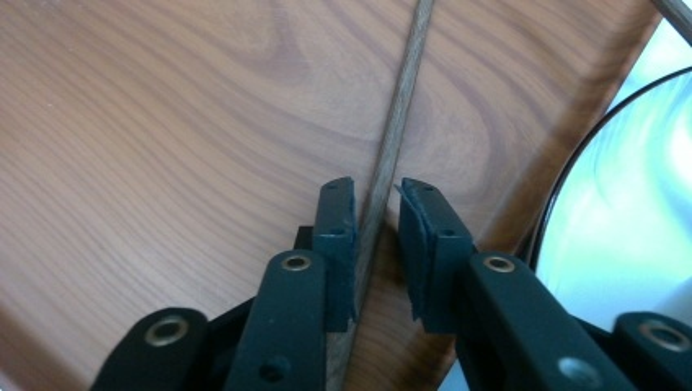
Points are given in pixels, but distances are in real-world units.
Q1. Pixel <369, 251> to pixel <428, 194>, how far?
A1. 32 millimetres

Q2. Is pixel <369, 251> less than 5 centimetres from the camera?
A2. no

